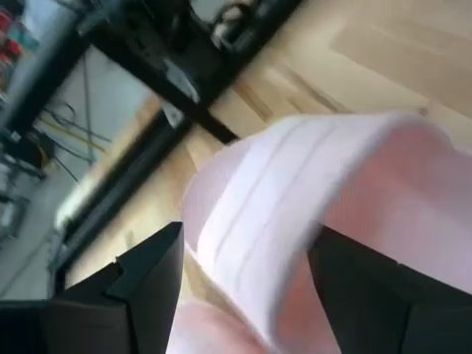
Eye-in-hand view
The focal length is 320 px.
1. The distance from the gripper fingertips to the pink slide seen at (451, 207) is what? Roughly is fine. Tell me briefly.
The pink slide seen at (451, 207) lies roughly 12 centimetres from the fingertips.
